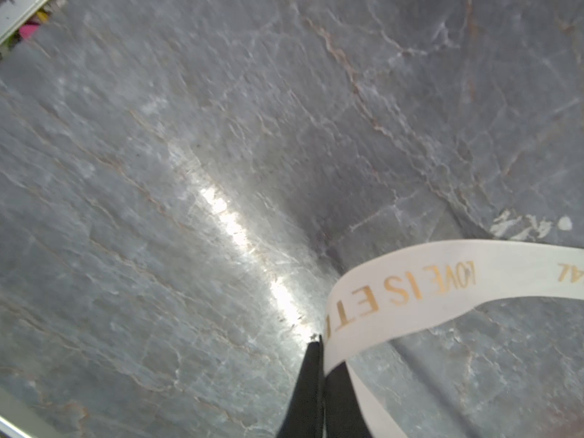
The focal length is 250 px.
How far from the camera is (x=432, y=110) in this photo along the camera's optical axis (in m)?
0.089

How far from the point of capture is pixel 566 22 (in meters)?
0.075

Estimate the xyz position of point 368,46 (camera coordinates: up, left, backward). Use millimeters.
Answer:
(57, -27, -84)

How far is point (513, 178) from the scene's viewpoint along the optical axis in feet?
0.311

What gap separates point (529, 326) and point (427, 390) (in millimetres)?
65

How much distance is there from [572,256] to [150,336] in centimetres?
21.3

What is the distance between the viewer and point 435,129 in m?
0.091

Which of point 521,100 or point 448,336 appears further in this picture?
point 448,336

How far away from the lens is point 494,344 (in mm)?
124

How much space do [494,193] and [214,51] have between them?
0.404 ft

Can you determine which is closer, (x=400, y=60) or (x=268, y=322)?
(x=400, y=60)

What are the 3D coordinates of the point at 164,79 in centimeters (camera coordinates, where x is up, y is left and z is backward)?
(4.7, 4.6, -9.4)

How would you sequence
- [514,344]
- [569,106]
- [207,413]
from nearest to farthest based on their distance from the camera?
[569,106] → [514,344] → [207,413]

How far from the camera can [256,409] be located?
0.497 feet

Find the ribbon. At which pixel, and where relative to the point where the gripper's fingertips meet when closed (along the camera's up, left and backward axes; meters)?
(456, 272), offset (0.025, -0.070, -0.017)

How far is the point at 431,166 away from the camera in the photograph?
0.096 m

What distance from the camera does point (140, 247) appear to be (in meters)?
0.119

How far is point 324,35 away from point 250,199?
6.4 centimetres
